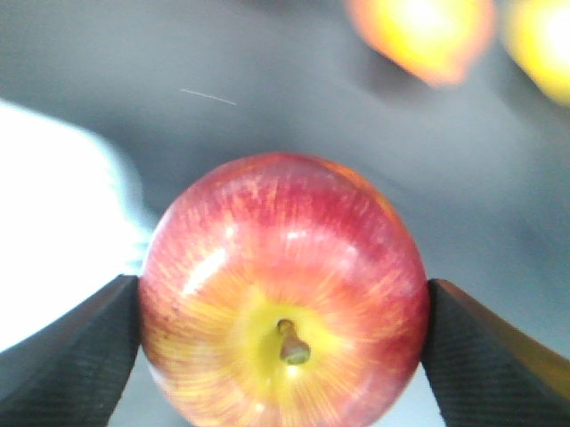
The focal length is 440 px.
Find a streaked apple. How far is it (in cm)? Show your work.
Location: (283, 291)
Opposite edges: (140, 290), (427, 290)
Span in pixels = 427 - 140 = 287 px
Actual span ≈ 7.3 cm
Distance = focal length * actual span / span in pixels = 440 * 7.3 / 287 = 11.2 cm
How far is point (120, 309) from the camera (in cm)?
10.4
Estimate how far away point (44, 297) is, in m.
0.272
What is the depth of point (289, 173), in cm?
11.2
